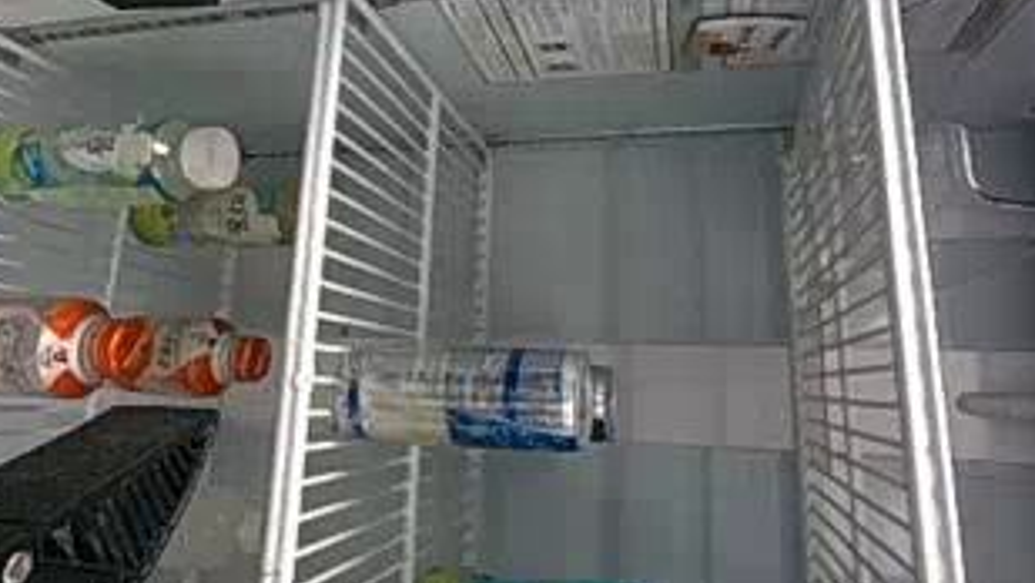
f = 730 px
Between the bottle seen at <78, 165> and the silver can seen at <470, 397>, the one closer to the camera is the silver can.
For the silver can seen at <470, 397>, the width is 48 mm.
From one end to the other, the silver can seen at <470, 397> is roughly 135 mm.
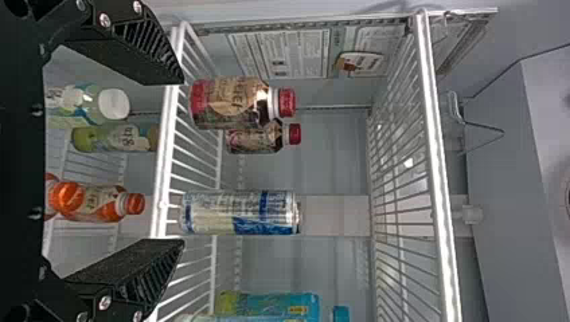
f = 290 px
For the bottle seen at <234, 102>, the width is 63 mm.
From one end to the other, the bottle seen at <234, 102> is roughly 127 mm.
